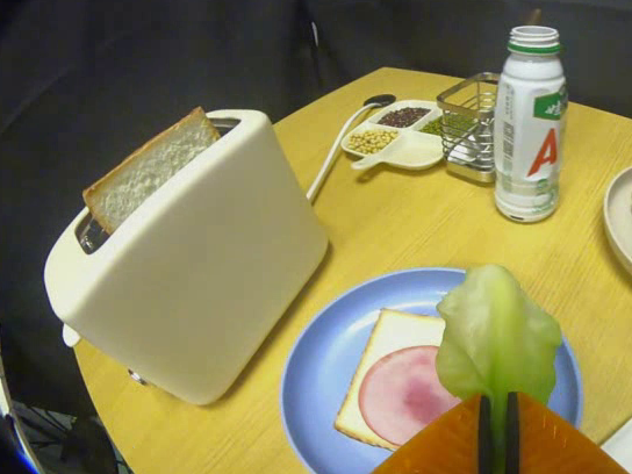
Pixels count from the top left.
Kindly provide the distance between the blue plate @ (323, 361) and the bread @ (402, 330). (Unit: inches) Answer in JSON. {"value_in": 2.7}
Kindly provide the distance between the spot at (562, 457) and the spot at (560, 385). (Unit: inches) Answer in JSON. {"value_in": 5.4}
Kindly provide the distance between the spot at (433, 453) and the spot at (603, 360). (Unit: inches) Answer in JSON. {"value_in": 7.6}
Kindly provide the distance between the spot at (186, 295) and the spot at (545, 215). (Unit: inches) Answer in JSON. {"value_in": 12.4}
